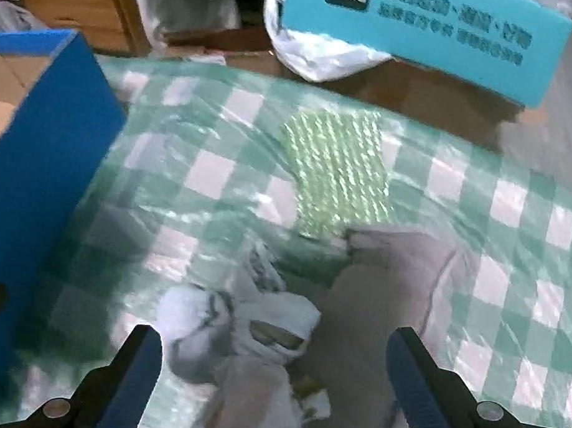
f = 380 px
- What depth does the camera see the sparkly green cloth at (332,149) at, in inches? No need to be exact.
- Its depth is about 11 inches.
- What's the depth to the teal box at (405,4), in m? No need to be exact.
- 0.36 meters.
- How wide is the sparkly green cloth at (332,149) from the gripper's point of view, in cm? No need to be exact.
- It's about 7 centimeters across.
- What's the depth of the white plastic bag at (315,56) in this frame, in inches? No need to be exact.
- I'd say 17 inches.
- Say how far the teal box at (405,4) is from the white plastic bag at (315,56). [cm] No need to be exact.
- I'd say 13 centimeters.
